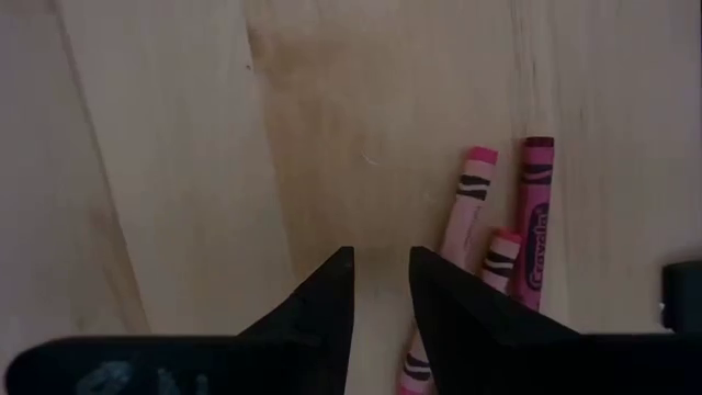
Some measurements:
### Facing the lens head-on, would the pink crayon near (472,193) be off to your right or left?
left

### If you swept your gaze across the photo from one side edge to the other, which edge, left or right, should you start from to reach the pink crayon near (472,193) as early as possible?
right

